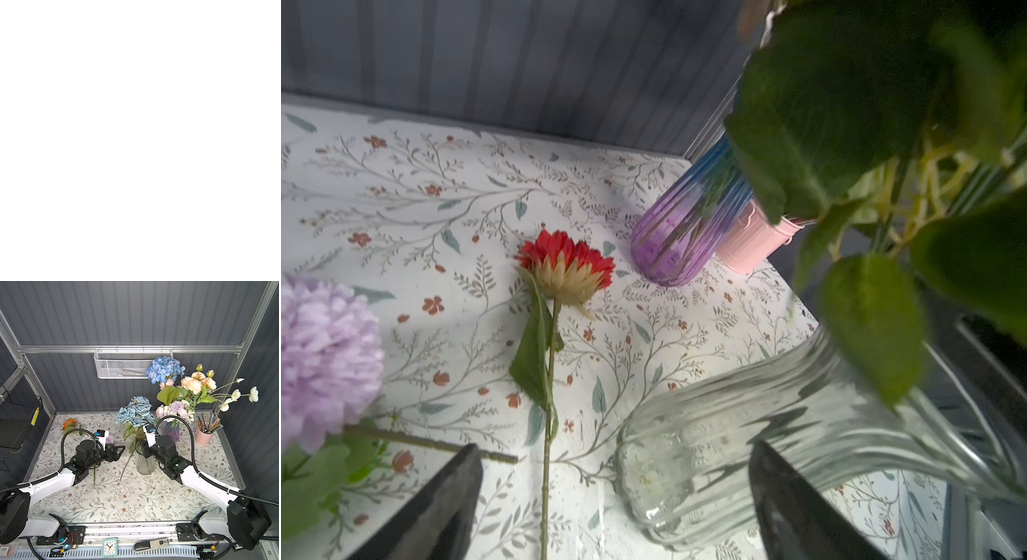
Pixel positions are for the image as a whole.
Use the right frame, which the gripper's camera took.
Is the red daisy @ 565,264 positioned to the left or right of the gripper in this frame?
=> Left.
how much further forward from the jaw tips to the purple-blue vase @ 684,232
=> 295 mm.
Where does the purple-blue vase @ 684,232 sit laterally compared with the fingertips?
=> Right 88 mm.
